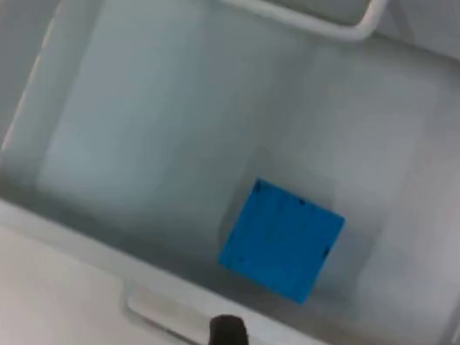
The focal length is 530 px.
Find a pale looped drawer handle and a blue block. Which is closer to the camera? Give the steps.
Pale looped drawer handle: at (344, 33), depth ≈ 21.1 cm
Blue block: at (282, 238), depth ≈ 27.3 cm
Comparison: 21.1 < 27.3
Closer to the camera: pale looped drawer handle
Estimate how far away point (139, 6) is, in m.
0.338
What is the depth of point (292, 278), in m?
0.273
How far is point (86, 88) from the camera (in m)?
0.354
